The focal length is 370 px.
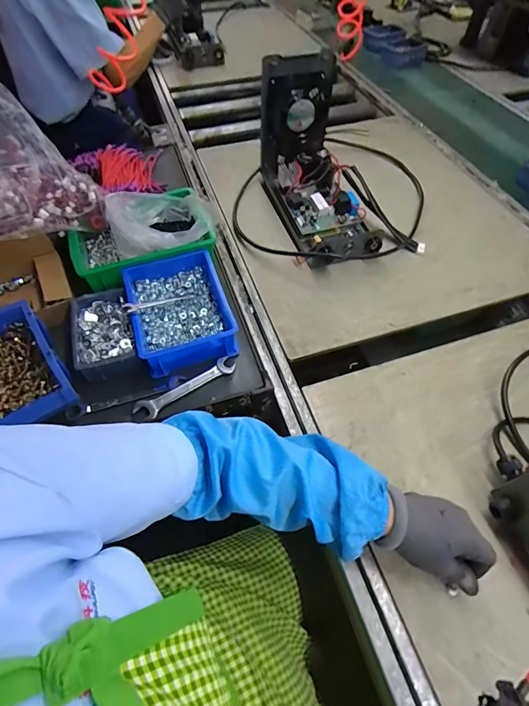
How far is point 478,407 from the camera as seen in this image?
1.825 feet

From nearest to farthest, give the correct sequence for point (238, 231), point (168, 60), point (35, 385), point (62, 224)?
point (35, 385)
point (62, 224)
point (238, 231)
point (168, 60)

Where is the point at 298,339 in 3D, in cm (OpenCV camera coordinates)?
(5.7, -2.3, 63.5)

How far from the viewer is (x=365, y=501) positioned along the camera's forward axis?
0.369 metres

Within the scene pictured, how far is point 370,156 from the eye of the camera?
91.2 cm

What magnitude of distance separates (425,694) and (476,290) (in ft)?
2.019

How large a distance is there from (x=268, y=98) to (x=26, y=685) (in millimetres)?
901

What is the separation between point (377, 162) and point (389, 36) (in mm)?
827

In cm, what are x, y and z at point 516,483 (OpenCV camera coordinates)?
(30.1, 15.6, 44.8)

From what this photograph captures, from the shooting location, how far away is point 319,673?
516 millimetres

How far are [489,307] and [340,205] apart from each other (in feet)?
1.132

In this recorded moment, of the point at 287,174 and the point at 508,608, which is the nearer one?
the point at 508,608

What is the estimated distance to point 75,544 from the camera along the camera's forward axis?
23.7 centimetres

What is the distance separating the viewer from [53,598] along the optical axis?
0.663ft

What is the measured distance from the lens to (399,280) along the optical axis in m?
0.709

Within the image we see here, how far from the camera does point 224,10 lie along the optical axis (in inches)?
61.23

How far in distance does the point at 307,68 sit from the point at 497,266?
53.3 cm

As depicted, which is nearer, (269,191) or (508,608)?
(508,608)

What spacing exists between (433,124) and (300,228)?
28.96 inches

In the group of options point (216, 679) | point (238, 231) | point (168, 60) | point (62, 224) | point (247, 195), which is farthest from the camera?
point (168, 60)

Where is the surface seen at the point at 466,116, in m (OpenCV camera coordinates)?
(0.626, -0.732, 1.161)

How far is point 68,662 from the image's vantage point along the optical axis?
0.585 ft

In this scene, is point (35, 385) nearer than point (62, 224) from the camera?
Yes
